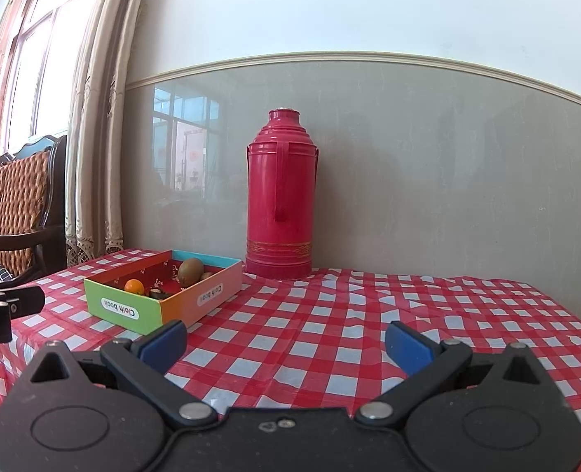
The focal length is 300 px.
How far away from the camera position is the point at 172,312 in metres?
0.355

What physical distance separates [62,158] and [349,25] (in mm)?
976

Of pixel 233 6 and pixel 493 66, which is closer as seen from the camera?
pixel 493 66

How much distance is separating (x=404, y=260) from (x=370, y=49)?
21.36 inches

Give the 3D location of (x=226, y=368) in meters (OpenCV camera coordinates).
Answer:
(-0.069, 0.143, 0.305)

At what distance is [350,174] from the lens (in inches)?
28.16

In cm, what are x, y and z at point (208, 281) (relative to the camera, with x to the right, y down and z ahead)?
(-11.9, 6.6, 43.4)

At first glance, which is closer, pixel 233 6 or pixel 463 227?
pixel 463 227

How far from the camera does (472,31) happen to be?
57.9 centimetres

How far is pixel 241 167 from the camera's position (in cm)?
77.8

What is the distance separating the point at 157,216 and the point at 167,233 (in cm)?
6.4

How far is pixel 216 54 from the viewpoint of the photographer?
757 millimetres

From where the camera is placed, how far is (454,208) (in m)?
0.663

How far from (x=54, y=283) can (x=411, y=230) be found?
80.5 cm

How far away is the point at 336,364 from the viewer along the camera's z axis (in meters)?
0.325

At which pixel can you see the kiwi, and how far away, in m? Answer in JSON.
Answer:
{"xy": [190, 270], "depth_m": 0.533}

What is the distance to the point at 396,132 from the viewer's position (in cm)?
67.4

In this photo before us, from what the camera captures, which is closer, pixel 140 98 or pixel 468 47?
pixel 468 47
